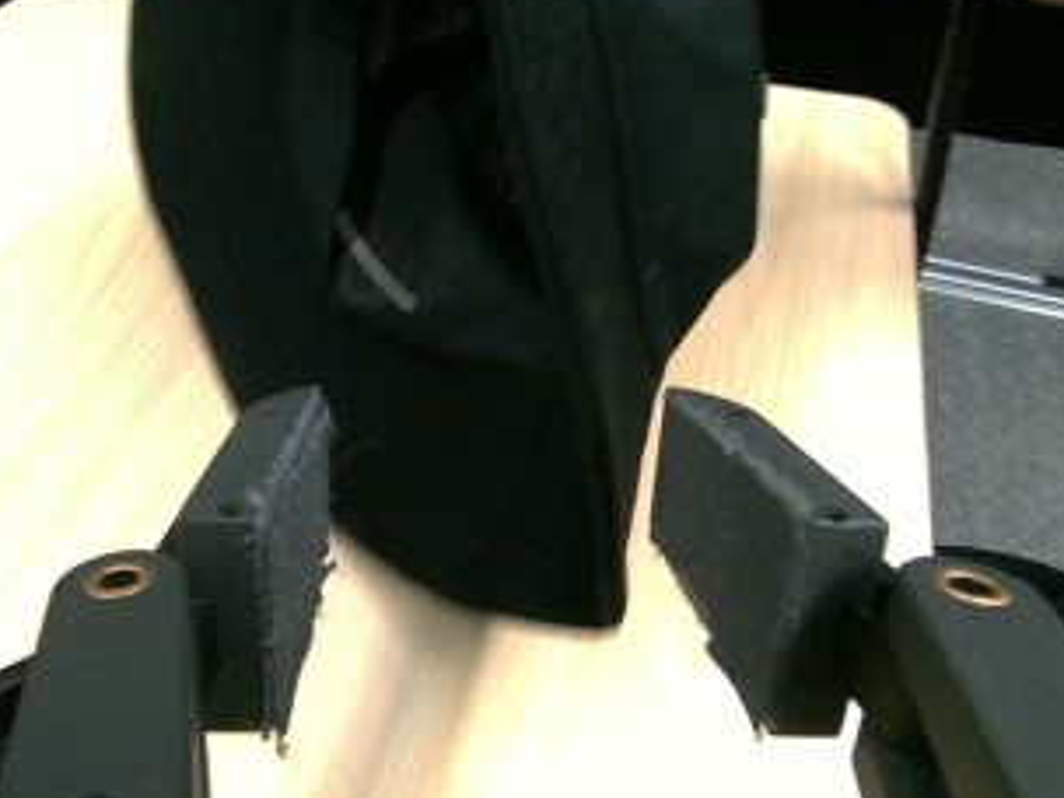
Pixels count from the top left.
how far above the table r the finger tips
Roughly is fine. ~14 centimeters
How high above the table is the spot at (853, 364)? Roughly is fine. ~0 centimeters
